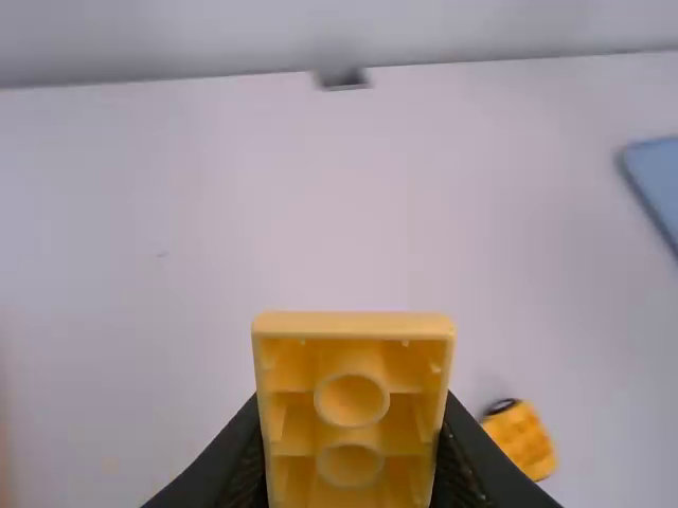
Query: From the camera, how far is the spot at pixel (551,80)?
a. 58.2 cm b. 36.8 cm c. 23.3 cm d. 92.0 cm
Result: a
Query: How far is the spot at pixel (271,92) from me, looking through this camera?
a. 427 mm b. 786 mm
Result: a
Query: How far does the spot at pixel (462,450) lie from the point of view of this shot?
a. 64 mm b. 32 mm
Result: a
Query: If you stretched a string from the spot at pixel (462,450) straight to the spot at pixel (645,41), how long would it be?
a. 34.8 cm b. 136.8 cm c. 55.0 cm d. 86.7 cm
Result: d
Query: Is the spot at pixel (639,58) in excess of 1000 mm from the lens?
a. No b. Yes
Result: a
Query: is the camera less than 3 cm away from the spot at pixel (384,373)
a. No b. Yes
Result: a
